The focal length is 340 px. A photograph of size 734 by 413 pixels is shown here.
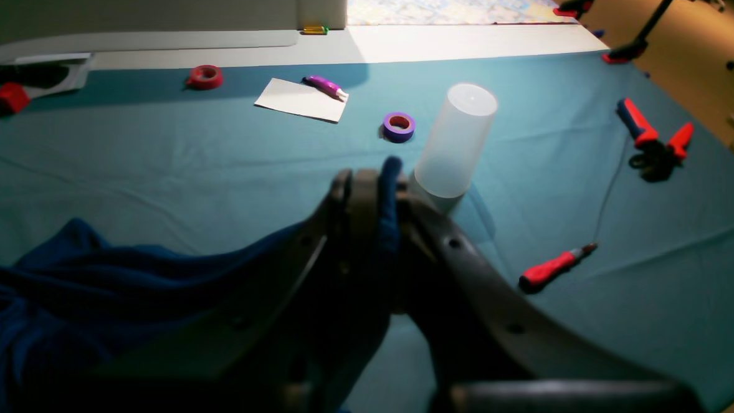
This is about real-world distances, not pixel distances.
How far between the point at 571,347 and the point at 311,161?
0.45 m

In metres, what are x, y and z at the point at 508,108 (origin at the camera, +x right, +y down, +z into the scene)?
(0.252, -0.176, 0.596)

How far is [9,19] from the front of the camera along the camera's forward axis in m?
0.55

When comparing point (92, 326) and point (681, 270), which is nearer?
point (92, 326)

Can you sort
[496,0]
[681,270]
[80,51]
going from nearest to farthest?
[681,270]
[80,51]
[496,0]

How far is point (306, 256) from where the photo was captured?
0.258 feet

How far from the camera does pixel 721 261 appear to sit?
44.1 centimetres

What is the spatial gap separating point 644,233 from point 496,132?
25.3cm

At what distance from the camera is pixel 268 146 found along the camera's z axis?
484mm

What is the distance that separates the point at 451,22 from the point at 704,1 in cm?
396.6

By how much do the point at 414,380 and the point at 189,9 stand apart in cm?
68.1

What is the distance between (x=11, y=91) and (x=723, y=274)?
980mm

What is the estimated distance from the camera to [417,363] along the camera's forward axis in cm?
33.1

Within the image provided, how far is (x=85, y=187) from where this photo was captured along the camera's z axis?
41.4 cm

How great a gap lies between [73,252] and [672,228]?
0.74 metres

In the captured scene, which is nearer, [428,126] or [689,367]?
[689,367]

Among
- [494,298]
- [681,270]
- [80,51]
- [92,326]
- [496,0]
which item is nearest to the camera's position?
[494,298]

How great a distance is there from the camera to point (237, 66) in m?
0.59

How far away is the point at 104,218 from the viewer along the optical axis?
1.287 ft

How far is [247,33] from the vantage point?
650 mm

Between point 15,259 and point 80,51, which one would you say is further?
point 80,51

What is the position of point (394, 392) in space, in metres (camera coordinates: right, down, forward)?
(0.025, 0.170, 0.315)

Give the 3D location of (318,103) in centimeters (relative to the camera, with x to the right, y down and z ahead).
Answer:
(-7.7, -16.7, 55.2)
